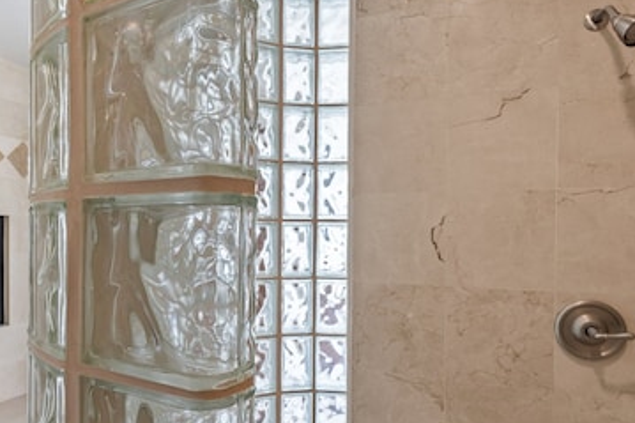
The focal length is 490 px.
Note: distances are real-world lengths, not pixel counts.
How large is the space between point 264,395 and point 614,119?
1465 mm

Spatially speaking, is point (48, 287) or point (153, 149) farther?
point (48, 287)

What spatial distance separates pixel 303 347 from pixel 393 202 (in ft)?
3.04

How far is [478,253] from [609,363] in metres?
0.36

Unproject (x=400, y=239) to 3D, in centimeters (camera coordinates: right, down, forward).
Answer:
(21, 8, 127)

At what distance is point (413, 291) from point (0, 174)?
315 cm

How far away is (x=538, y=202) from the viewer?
1182mm

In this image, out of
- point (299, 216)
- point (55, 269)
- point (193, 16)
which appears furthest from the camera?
point (299, 216)

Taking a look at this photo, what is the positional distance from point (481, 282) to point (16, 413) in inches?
123

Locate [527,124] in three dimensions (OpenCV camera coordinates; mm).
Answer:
(477, -195, 1194)

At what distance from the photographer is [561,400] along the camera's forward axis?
1157 millimetres

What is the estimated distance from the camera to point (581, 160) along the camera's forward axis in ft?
3.82

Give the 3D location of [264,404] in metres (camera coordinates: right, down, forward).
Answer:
(-0.22, 0.77, 1.88)

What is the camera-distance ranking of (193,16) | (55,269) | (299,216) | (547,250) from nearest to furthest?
(193,16) → (55,269) → (547,250) → (299,216)

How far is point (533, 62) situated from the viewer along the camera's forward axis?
3.92 feet

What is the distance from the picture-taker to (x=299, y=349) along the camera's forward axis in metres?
1.96

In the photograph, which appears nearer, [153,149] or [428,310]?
[153,149]

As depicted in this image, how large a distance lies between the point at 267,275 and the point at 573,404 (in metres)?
1.10

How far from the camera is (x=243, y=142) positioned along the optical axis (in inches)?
16.8

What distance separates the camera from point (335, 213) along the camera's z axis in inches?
77.5

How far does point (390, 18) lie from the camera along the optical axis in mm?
1303

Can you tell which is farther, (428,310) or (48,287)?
(428,310)

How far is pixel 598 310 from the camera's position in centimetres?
114
